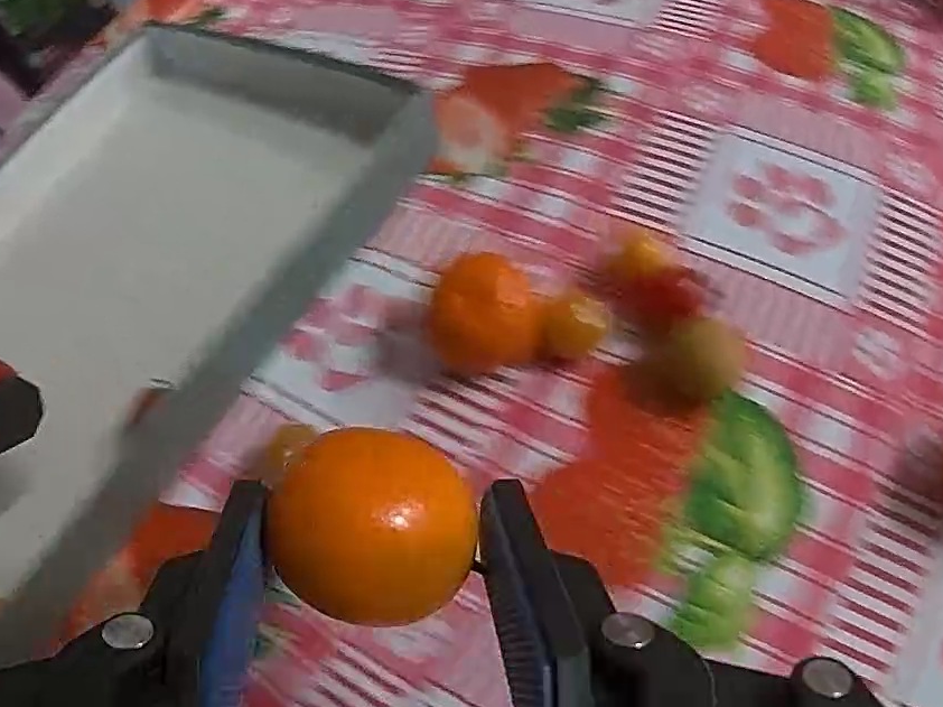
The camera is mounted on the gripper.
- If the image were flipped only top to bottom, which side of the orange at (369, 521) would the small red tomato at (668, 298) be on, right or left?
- Right
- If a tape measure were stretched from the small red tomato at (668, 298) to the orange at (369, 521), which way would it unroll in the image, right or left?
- Left
